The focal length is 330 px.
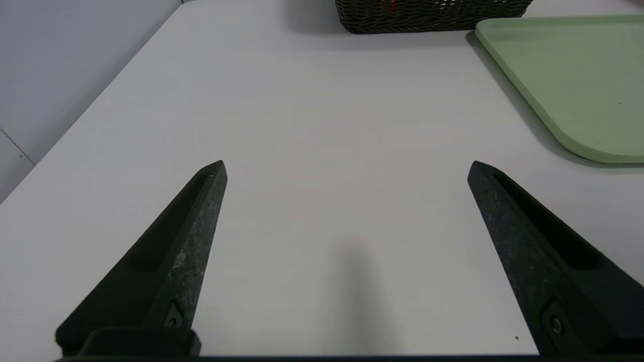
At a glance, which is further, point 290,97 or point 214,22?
point 214,22

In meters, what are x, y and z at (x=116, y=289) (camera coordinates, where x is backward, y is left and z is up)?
(-0.068, 0.043, -0.023)

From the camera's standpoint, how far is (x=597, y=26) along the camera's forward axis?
0.404 m

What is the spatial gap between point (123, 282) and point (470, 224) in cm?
20.6

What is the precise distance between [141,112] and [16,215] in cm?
13.3

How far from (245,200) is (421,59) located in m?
0.266

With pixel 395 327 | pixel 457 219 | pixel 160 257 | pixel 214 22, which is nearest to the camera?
pixel 160 257

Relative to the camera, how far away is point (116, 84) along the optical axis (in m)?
0.357

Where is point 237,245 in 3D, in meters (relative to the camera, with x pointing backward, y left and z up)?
(-0.212, 0.053, -0.044)

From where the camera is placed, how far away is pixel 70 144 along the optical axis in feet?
0.946

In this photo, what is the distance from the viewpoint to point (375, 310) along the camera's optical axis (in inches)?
7.11

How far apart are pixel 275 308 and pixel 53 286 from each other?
139mm

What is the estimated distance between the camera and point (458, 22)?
16.15 inches

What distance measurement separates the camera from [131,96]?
13.33 inches

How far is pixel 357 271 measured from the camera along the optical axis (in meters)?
0.197

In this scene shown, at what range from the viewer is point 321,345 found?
0.556 ft

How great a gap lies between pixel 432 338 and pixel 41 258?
247 mm

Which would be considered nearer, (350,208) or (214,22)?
(350,208)

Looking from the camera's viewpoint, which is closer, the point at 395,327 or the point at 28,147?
the point at 395,327

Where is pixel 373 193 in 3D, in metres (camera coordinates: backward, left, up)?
(-0.238, -0.040, -0.011)

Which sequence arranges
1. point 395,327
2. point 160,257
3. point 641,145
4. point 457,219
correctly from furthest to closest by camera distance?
point 641,145, point 457,219, point 395,327, point 160,257

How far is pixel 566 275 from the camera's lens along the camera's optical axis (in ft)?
0.233

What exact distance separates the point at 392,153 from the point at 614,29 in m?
0.371
